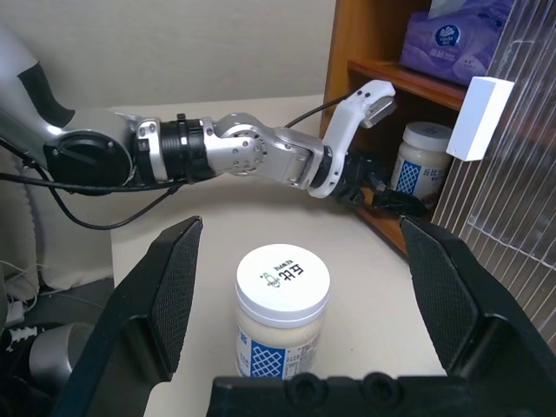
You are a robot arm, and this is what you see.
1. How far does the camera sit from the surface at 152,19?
86.6 centimetres
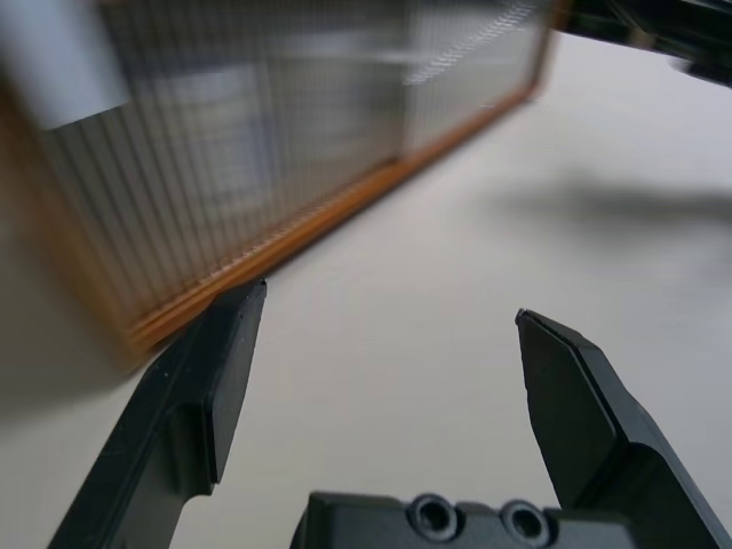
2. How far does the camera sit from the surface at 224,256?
24.0 centimetres
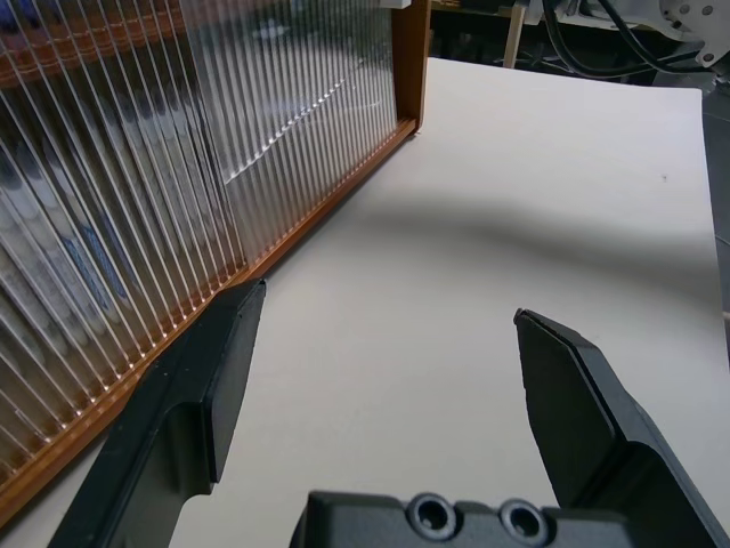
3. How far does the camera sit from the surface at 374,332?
25.4 centimetres
